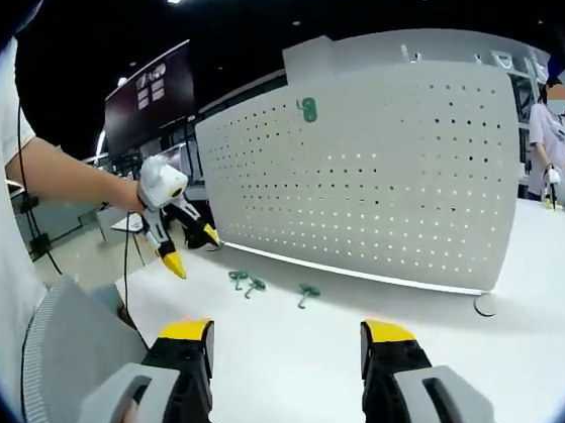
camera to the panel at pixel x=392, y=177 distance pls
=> 29.5 cm, roughly.
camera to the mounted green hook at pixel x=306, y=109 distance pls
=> 34.3 cm, roughly.
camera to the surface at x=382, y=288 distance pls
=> 34.0 cm, roughly.
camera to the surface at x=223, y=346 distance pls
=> 26.6 cm, roughly.
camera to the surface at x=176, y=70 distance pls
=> 60.1 cm, roughly.
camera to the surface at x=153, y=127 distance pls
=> 69.6 cm, roughly.
